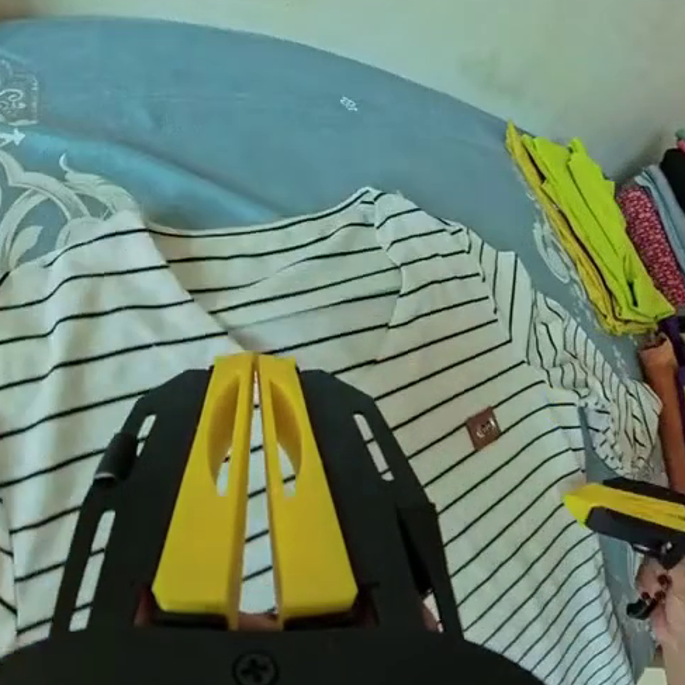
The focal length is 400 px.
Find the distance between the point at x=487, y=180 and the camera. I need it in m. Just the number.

0.81

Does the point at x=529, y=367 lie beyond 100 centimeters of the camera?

No.

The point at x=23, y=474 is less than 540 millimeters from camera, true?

Yes.

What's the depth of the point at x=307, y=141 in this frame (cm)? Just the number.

54

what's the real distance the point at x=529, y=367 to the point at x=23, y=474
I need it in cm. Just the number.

66

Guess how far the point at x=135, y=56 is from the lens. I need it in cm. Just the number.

45

